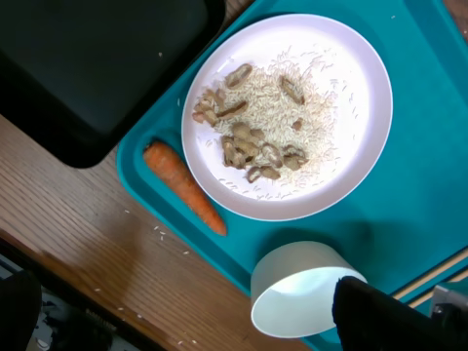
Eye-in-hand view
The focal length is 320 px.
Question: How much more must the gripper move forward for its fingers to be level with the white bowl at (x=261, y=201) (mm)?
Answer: 208 millimetres

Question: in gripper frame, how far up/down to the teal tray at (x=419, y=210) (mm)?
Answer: 109 millimetres down

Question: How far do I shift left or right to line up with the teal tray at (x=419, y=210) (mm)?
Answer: 249 millimetres right

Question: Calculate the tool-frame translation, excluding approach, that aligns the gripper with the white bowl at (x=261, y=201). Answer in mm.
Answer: 75 millimetres right, then 93 millimetres down

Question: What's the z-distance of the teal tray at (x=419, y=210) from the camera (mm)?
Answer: 337 millimetres

